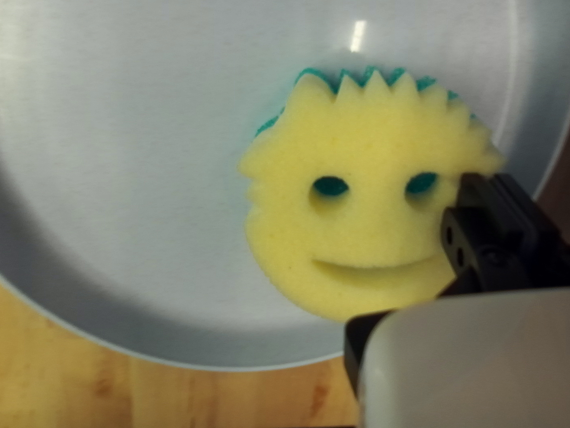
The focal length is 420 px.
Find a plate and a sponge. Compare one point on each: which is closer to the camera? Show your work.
Plate: at (121, 182), depth ~ 18.0 cm
Sponge: at (367, 150), depth ~ 14.5 cm
Depths: 14.5 < 18.0
Answer: sponge
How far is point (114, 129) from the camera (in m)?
0.17
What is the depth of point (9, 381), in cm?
22.2
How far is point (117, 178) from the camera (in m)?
0.18
